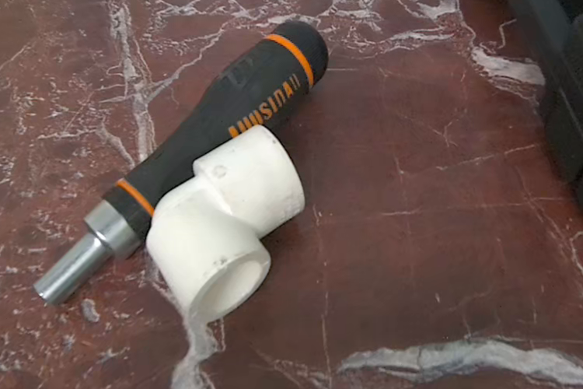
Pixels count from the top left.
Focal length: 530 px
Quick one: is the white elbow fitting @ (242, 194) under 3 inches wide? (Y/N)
Y
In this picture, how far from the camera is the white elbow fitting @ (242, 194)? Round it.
It's roughly 8 inches from the lens.
